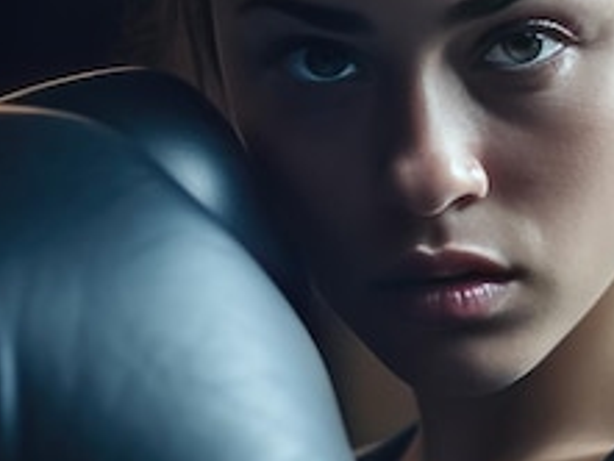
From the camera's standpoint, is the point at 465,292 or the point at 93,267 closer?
the point at 93,267

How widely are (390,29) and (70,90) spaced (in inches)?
5.8

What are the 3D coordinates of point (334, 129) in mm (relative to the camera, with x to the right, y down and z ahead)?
(13, -47, 1044)

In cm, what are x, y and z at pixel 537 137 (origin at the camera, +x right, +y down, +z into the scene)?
(11, -4, 104)

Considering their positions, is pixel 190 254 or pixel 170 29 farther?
pixel 170 29

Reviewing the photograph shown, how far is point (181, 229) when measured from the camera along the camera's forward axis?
33.4 inches

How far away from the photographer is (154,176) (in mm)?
874

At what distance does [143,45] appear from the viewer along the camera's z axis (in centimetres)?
145

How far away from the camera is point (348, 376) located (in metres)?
4.78

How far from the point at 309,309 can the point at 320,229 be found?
0.04 m

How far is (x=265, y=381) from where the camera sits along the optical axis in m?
0.83

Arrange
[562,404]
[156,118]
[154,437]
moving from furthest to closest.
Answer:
1. [562,404]
2. [156,118]
3. [154,437]

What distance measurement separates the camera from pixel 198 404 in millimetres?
807

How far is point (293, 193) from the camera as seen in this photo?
1.08m

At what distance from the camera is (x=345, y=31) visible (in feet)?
3.35

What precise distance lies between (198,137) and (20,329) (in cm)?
22

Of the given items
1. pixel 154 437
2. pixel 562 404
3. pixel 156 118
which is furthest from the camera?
pixel 562 404

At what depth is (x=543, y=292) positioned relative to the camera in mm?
1052

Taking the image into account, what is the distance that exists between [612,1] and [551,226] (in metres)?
0.11

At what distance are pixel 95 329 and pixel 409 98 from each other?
25 centimetres

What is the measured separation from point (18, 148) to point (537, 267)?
0.29 meters

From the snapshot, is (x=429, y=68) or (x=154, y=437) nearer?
(x=154, y=437)

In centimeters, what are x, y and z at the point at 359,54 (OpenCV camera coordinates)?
(2, -8, 103)
